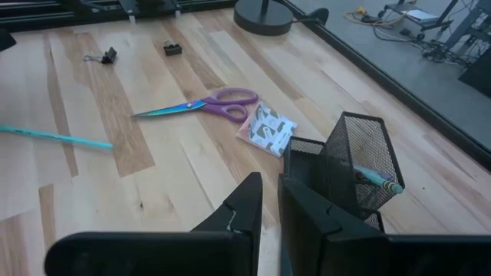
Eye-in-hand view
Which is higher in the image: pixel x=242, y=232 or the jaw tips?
the jaw tips
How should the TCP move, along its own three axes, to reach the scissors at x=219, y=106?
left: 0.058 m, down: 0.040 m and forward: 0.316 m
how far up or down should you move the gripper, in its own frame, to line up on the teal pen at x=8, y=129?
down: 0.050 m
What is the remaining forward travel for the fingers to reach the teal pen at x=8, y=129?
0.227 m
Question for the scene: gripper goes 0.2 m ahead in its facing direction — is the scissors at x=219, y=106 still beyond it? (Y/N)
Y
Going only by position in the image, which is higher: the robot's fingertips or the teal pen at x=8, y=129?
the teal pen at x=8, y=129
